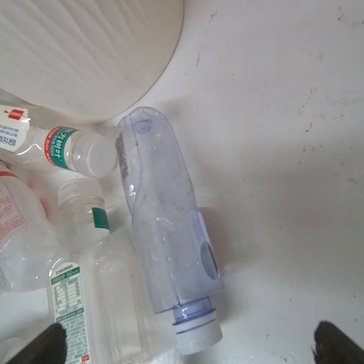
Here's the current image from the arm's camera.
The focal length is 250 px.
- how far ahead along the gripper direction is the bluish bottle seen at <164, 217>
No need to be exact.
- 4 inches
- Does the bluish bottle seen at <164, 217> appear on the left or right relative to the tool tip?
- Left
